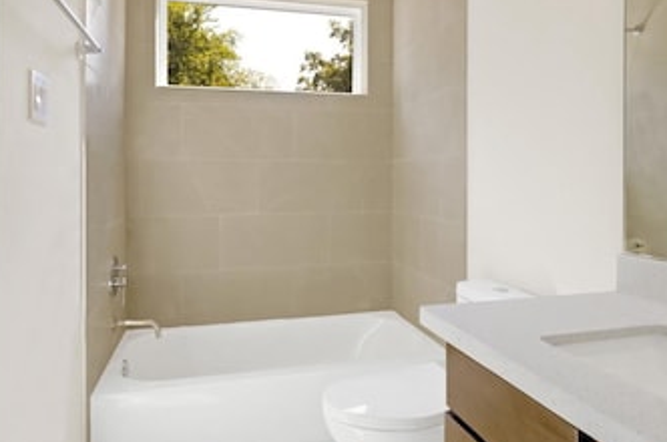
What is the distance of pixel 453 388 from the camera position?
3.30 ft

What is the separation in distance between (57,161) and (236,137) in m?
1.33

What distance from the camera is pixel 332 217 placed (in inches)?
116

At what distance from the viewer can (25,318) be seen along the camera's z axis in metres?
1.26

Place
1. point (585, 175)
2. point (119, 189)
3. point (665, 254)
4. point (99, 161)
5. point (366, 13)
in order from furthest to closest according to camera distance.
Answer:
1. point (366, 13)
2. point (119, 189)
3. point (99, 161)
4. point (585, 175)
5. point (665, 254)

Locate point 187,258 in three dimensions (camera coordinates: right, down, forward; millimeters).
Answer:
(-812, 197, 2756)

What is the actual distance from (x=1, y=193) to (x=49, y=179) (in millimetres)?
339

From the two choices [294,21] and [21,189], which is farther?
[294,21]

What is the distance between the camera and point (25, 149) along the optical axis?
1.23 meters

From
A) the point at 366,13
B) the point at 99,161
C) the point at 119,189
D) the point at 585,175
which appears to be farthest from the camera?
the point at 366,13

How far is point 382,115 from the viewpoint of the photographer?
2.97 m

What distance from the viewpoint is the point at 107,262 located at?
219 cm

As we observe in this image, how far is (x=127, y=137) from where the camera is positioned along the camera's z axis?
2607 millimetres

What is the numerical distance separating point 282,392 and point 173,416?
435mm

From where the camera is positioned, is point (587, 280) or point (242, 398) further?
point (242, 398)

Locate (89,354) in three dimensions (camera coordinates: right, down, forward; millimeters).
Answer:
(-927, 500, 1900)

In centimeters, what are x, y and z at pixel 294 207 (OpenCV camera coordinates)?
(-23, -9, 289)

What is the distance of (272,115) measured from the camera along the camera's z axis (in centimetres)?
281

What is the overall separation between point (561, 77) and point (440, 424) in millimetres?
1181

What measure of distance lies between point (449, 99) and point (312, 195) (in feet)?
3.26

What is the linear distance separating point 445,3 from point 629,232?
4.96ft

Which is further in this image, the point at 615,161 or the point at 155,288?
the point at 155,288

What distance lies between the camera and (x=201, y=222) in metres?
2.76
